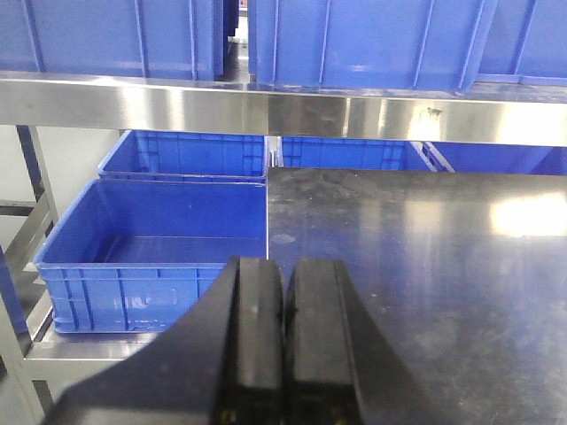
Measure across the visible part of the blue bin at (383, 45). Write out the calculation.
Real size ≈ 31.8 cm
Opposite edges: (252, 45), (484, 45)
Apparent size = 484 - 252 = 232 px
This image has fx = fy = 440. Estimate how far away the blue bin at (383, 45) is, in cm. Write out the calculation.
Distance = focal length × real size / apparent size = 440 × 31.8 / 232 = 60.3 cm
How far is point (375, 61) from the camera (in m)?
0.616
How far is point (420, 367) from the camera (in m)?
0.324
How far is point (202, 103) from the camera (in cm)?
56.4
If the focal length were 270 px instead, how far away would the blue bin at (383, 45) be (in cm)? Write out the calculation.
Distance = focal length × real size / apparent size = 270 × 31.8 / 232 = 37.0 cm
